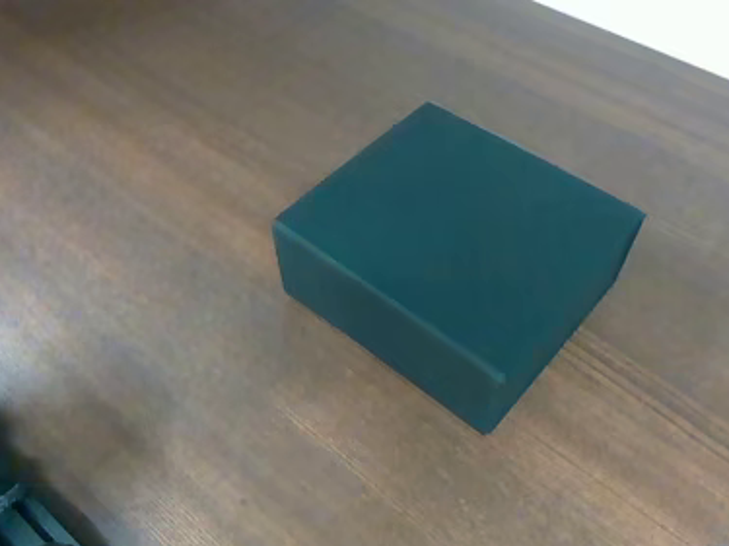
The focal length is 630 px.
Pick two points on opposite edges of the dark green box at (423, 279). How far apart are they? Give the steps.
Actual size ≈ 19.5 cm
Edges: (372, 351), (519, 148)
Size in pixels = √((519 − 372)² + (351 − 148)²) = 251 px
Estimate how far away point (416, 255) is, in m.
0.434
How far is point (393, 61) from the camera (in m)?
0.698
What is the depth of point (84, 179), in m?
0.602
